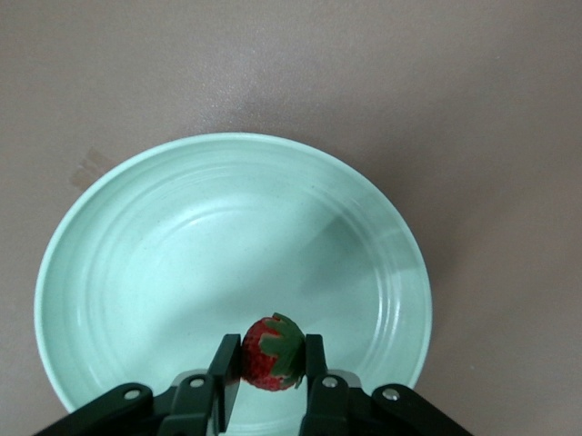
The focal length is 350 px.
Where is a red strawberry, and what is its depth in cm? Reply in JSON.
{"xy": [259, 359], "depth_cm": 14.5}
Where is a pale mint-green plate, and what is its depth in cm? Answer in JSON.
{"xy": [108, 218], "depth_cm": 17.0}
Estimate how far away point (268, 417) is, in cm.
20.9
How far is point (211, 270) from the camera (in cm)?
19.0
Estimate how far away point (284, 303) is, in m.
0.20
